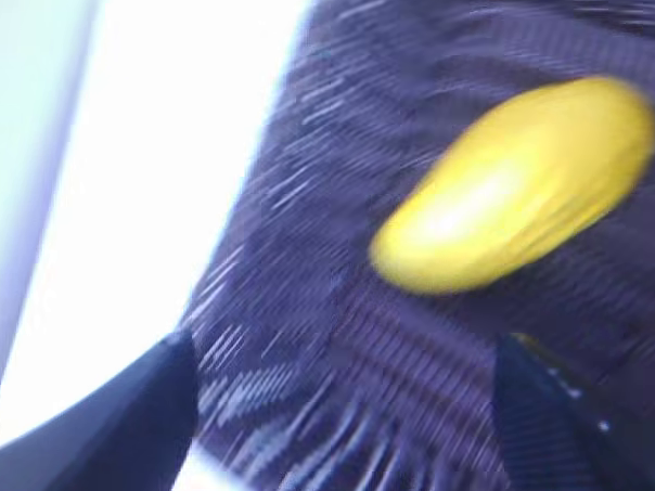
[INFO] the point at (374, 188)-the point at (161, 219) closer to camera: the point at (374, 188)
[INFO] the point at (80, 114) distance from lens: 0.360 metres
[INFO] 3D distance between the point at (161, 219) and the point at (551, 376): 0.286 metres
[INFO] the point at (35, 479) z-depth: 0.067 metres
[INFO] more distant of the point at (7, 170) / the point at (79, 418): the point at (7, 170)
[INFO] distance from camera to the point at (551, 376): 0.097 metres
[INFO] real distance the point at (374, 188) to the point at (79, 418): 0.206 metres
